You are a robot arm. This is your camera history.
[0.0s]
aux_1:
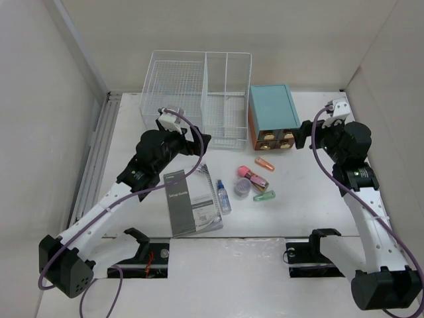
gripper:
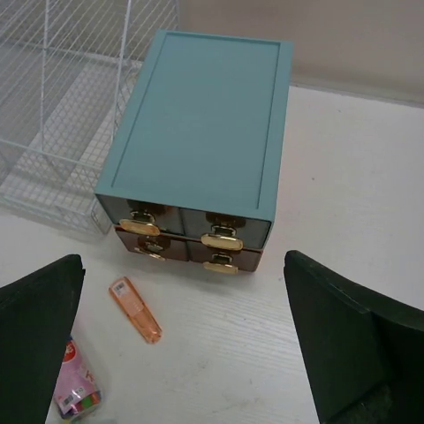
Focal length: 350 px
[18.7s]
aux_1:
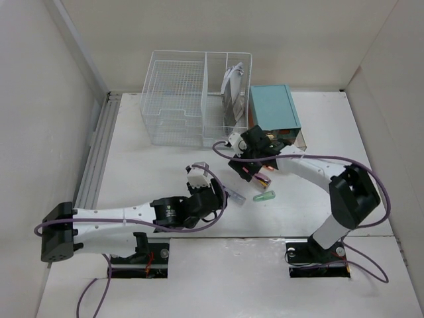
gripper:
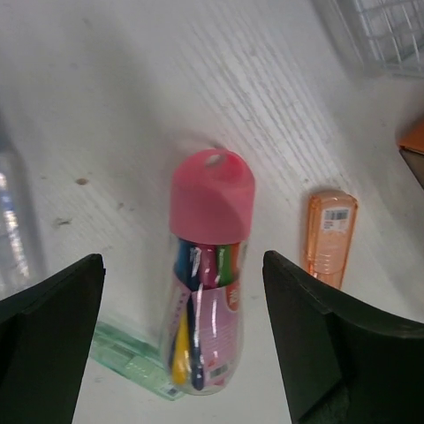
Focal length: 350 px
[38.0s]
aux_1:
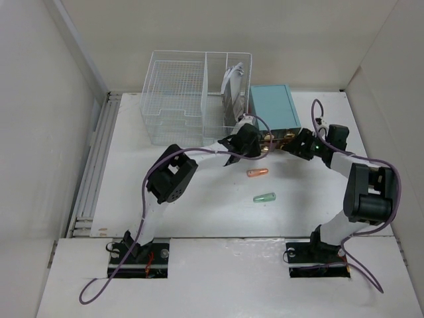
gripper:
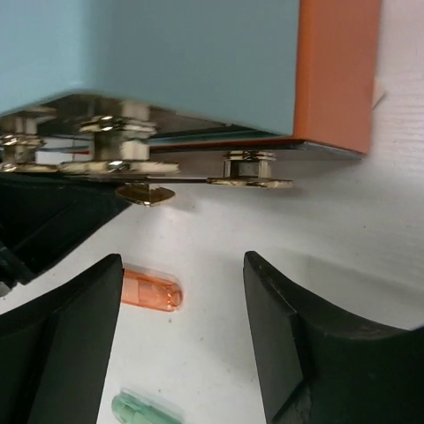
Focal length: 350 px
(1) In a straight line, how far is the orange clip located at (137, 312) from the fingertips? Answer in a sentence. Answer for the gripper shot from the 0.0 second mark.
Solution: The Euclidean distance from the gripper fingertips to the orange clip located at (137, 312) is 27.2 centimeters.
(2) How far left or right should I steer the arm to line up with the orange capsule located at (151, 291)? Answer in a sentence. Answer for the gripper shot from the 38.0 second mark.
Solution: Lining my fingers up with the orange capsule located at (151, 291) takes a sideways move of 2.7 centimeters to the left.
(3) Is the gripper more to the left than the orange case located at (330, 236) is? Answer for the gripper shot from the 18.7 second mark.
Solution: yes
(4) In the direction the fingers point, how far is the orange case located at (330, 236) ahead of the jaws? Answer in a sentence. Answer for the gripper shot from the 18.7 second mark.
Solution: The forward distance from the fingertips along the approach axis to the orange case located at (330, 236) is 3.8 centimeters.
